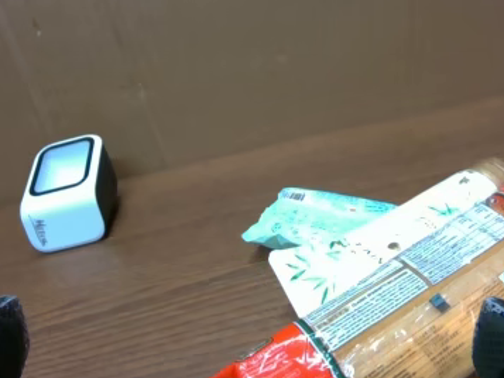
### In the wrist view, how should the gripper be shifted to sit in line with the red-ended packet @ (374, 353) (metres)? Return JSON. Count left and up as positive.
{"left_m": -0.067, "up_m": -0.130}

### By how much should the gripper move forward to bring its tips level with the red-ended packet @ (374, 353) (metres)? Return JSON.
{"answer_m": 0.109}

